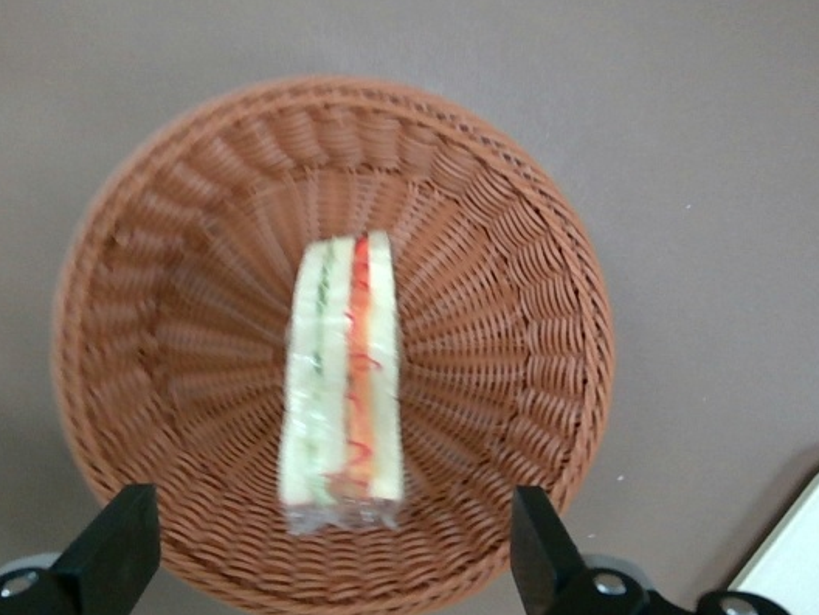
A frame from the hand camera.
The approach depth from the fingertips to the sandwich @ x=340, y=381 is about 10 cm.
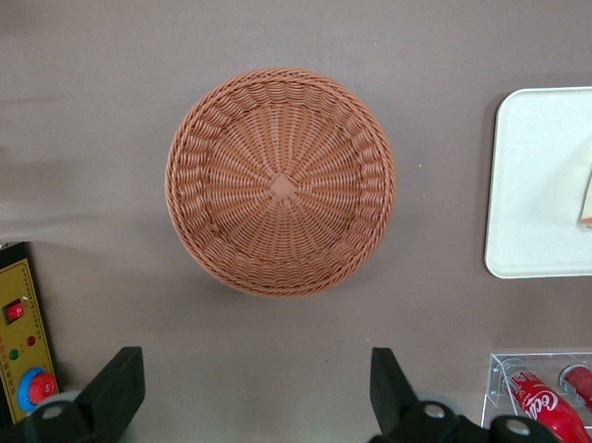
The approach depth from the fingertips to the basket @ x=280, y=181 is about 39 cm.
